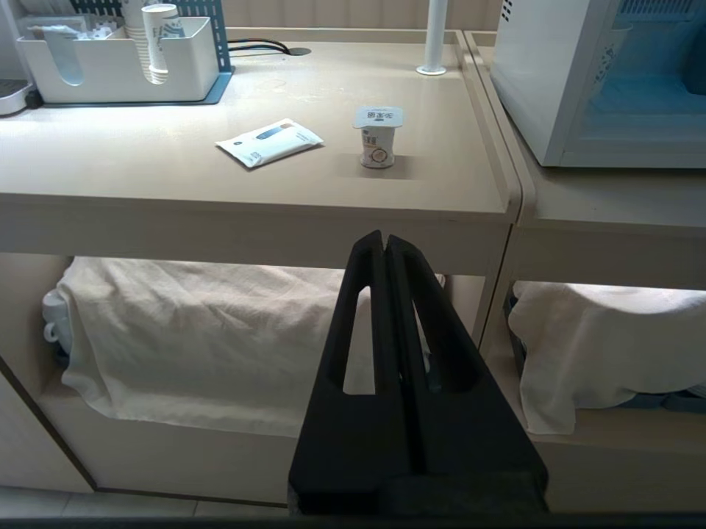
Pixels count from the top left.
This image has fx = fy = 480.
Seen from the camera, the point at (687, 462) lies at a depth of 0.875 m.
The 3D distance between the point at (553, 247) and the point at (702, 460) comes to 0.609 m.
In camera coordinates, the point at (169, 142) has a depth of 0.696 m.
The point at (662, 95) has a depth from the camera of 0.688 m.
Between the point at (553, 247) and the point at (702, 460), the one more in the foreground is the point at (553, 247).
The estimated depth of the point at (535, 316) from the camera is 0.906 m.
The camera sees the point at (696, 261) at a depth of 0.574 m.
